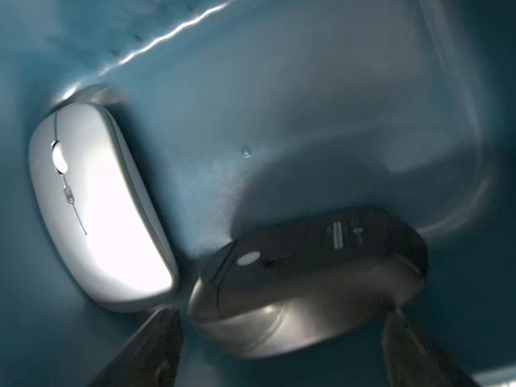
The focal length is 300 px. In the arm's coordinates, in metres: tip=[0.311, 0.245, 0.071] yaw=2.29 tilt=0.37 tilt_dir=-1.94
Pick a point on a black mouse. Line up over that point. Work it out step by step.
Black mouse: at (264, 319)
Going straight down, the gripper lands at: (294, 303)
Offset right in the picture: about -0.011 m
Offset up in the picture: about -0.006 m
Picture right, in the arm's axes = (cos(yaw), sin(yaw)) = (cos(2.29), sin(2.29)) = (-0.659, 0.752)
Picture up, in the arm's axes = (-sin(yaw), cos(yaw)) = (-0.752, -0.659)
Move = offset right * picture right + offset up * picture up = -0.011 * (-0.659, 0.752) + (-0.006) * (-0.752, -0.659) = (0.012, -0.004) m
New position = tip + move = (0.311, 0.245) + (0.012, -0.004) = (0.323, 0.241) m
Distance to move = sqrt(0.012^2 + (-0.004)^2) = 0.013 m
Lined up already (within 0.02 m)? 0.013 < 0.02, so yes
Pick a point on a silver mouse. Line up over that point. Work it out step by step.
Silver mouse: at (105, 229)
Going straight down, the gripper lands at: (294, 303)
Offset right in the picture: about -0.098 m
Offset up in the picture: about 0.008 m
Picture right, in the arm's axes = (cos(yaw), sin(yaw)) = (cos(2.29), sin(2.29)) = (-0.659, 0.752)
Picture up, in the arm's axes = (-sin(yaw), cos(yaw)) = (-0.752, -0.659)
Move = offset right * picture right + offset up * picture up = -0.098 * (-0.659, 0.752) + 0.008 * (-0.752, -0.659) = (0.059, -0.079) m
New position = tip + move = (0.311, 0.245) + (0.059, -0.079) = (0.370, 0.166) m
Distance to move = sqrt(0.059^2 + (-0.079)^2) = 0.099 m
Lined up already (within 0.02 m)? 0.099 >= 0.02, so no
